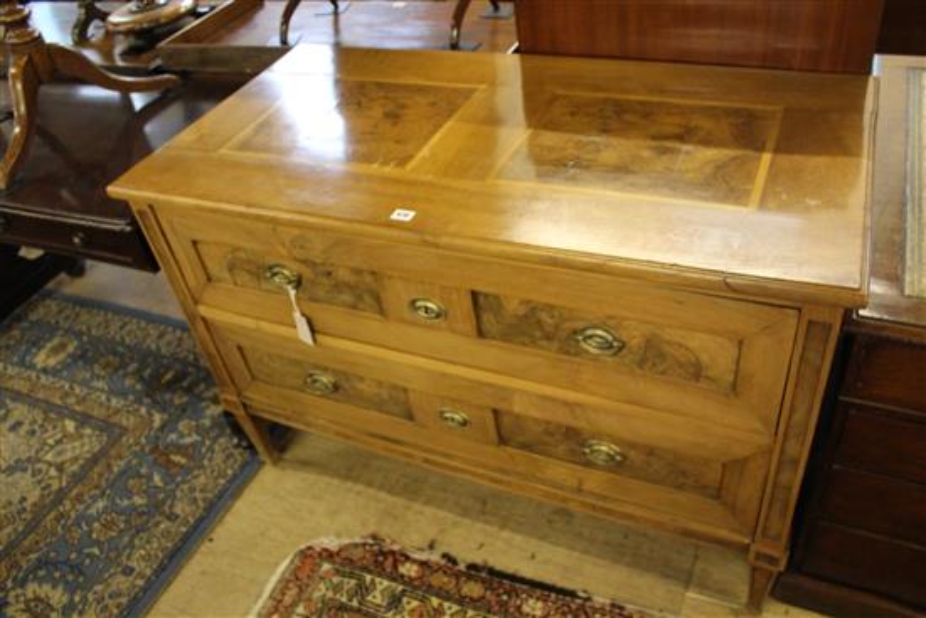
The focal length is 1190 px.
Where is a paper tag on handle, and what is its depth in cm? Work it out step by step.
Position in the image: (300, 320)
Edges: (288, 288), (310, 344)
Apparent size = √((310 − 288)² + (344 − 288)²) = 60 px
Real size ≈ 10.0 cm
Distance from the camera = focal length × real size ÷ apparent size = 1190 × 10.0 ÷ 60 = 198.3 cm
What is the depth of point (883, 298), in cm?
160.5
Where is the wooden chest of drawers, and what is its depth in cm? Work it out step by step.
Position in the image: (529, 270)
Edges: (111, 189), (859, 303)
Apparent size = √((859 − 111)² + (303 − 189)²) = 757 px
Real size ≈ 115.9 cm
Distance from the camera = focal length × real size ÷ apparent size = 1190 × 115.9 ÷ 757 = 182.2 cm
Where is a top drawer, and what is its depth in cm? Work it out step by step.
Position in the image: (502, 317)
Edges: (169, 241), (785, 372)
Apparent size = √((785 − 169)² + (372 − 241)²) = 630 px
Real size ≈ 94.1 cm
Distance from the camera = focal length × real size ÷ apparent size = 1190 × 94.1 ÷ 630 = 177.7 cm
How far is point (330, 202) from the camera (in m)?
1.779
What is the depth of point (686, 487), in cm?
190.8
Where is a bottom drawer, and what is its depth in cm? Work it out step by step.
Position in the image: (494, 430)
Edges: (221, 349), (756, 506)
Apparent size = √((756 − 221)² + (506 − 349)²) = 558 px
Real size ≈ 93.9 cm
Distance from the camera = focal length × real size ÷ apparent size = 1190 × 93.9 ÷ 558 = 200.3 cm
